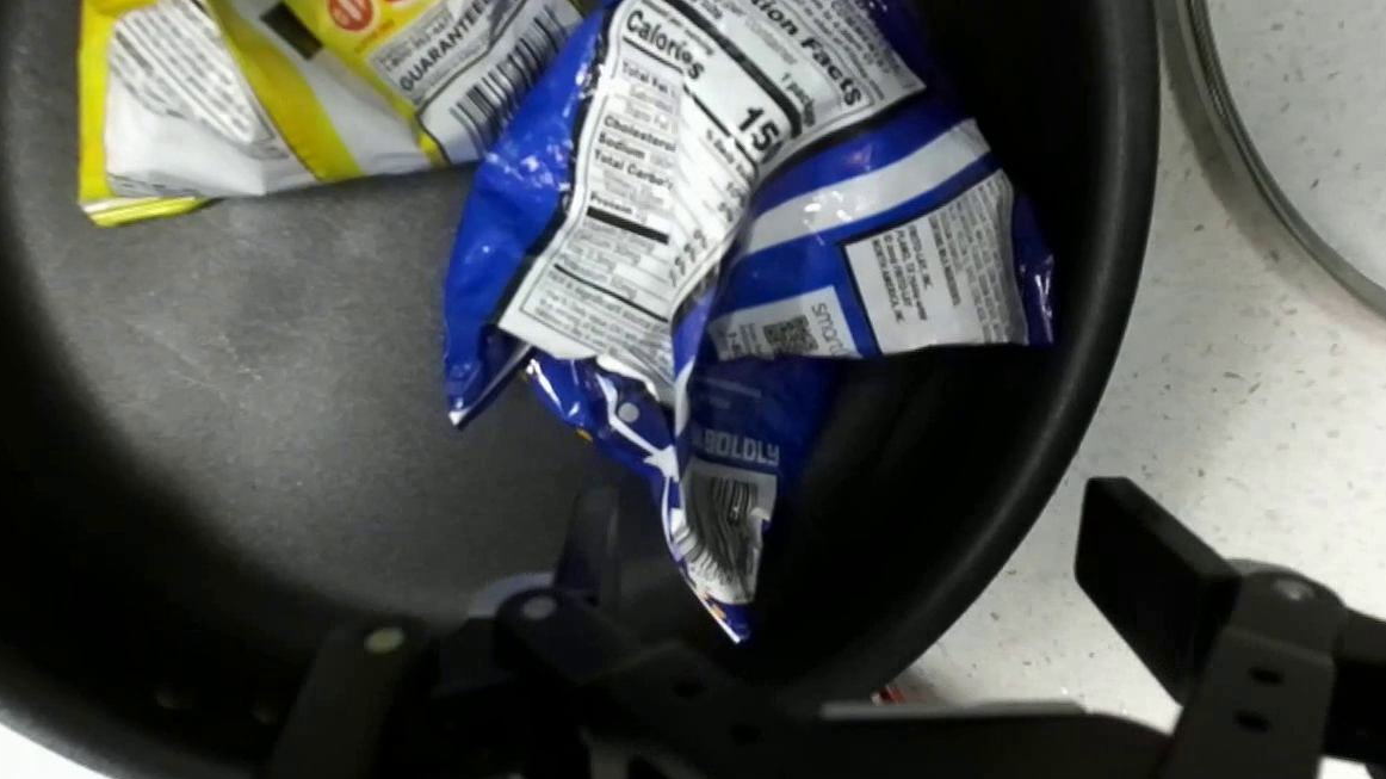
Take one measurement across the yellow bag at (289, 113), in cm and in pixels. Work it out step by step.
Physical size ~ 8.6 cm
Edge pixels: (79, 113), (508, 113)
Apparent size = 508 - 79 = 429 px
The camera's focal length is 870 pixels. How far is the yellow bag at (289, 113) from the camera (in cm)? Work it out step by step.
Depth = focal length * physical size / apparent size = 870 * 8.6 / 429 = 17.4 cm
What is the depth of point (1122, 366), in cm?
25.0
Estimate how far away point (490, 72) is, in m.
0.17
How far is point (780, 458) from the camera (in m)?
0.22
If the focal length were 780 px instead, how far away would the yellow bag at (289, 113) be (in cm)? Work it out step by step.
Depth = focal length * physical size / apparent size = 780 * 8.6 / 429 = 15.6 cm
